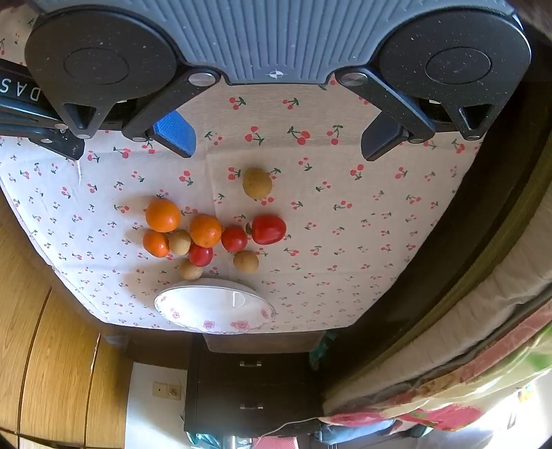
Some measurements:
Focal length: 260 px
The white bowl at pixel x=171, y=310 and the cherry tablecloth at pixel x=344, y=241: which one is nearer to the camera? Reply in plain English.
In the comparison between the white bowl at pixel x=171, y=310 and the cherry tablecloth at pixel x=344, y=241, the closer to the camera is the cherry tablecloth.
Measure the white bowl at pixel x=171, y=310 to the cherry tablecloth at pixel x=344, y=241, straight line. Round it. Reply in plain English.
A straight line from the white bowl at pixel x=171, y=310 to the cherry tablecloth at pixel x=344, y=241 would be 30 centimeters long.
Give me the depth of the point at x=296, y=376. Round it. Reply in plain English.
The point at x=296, y=376 is at a depth of 96 centimeters.
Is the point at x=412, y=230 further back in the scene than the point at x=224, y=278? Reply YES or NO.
NO
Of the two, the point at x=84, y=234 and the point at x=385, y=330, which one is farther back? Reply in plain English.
Ranking the point at x=84, y=234 and the point at x=385, y=330 by depth, the farther comes out as the point at x=385, y=330.
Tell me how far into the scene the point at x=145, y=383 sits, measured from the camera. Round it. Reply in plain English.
Looking through the camera, the point at x=145, y=383 is about 115 centimeters away.
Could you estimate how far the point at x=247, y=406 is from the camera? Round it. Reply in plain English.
The point at x=247, y=406 lies at roughly 85 centimeters from the camera.
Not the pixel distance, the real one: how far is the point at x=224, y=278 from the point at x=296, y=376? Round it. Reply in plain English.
The direct distance between the point at x=224, y=278 and the point at x=296, y=376 works out to 87 centimeters.
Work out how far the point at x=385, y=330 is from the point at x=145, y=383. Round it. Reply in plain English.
The distance separating the point at x=385, y=330 and the point at x=145, y=383 is roughly 144 centimeters.
